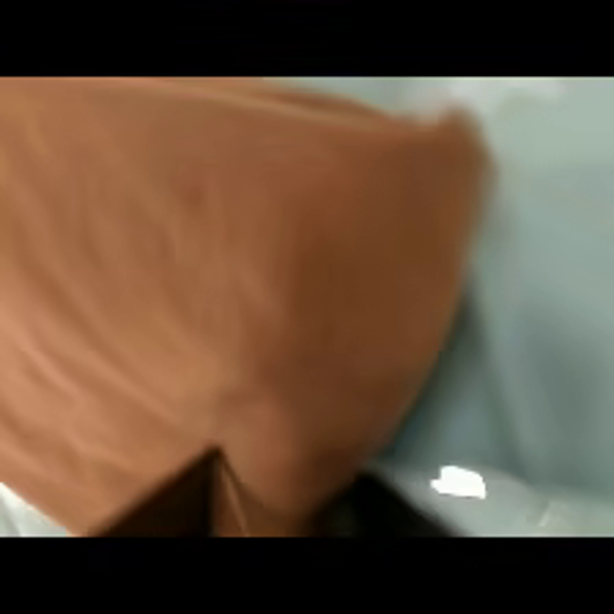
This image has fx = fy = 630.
### The spot at (387, 492) — depth? Tell me briefly.
The spot at (387, 492) sits 15.6 cm from the camera.

### What distance is the spot at (187, 516) from the camera at? Answer in a sentence.
Judging by eye, the spot at (187, 516) is 14.0 cm from the camera.

### Depth of the spot at (195, 494) from the viewer? Answer in a sentence.
The spot at (195, 494) has a depth from the camera of 15.3 cm.

### How far does the camera sit from the spot at (390, 492)? Answer in a sentence.
From where the picture was taken, the spot at (390, 492) is about 15.7 cm away.

### How distant is the spot at (390, 492) from the spot at (387, 492)? Answer in a sentence.
The straight-line distance between the spot at (387, 492) and the spot at (390, 492) is 0.1 cm.

